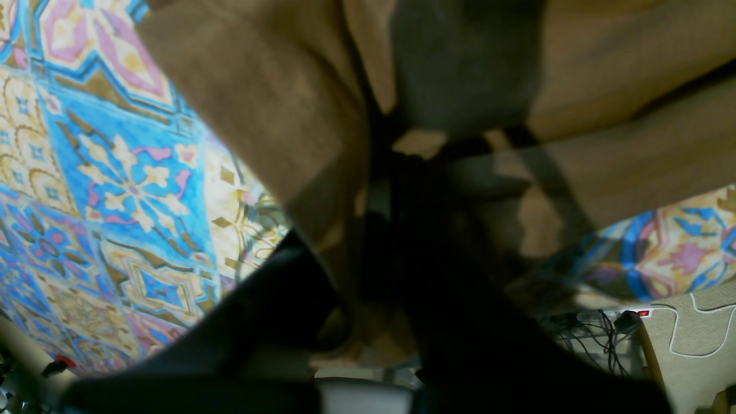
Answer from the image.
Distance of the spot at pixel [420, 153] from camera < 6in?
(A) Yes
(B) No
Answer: (A) Yes
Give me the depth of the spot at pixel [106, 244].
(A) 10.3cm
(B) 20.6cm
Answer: (B) 20.6cm
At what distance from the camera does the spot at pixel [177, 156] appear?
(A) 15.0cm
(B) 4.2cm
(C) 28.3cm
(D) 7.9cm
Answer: (A) 15.0cm
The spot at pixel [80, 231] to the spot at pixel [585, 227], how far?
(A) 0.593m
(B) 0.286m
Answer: (B) 0.286m
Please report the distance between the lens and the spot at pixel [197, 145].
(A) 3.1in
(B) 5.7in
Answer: (B) 5.7in
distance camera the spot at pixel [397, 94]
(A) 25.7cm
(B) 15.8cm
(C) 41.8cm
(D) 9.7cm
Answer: (D) 9.7cm
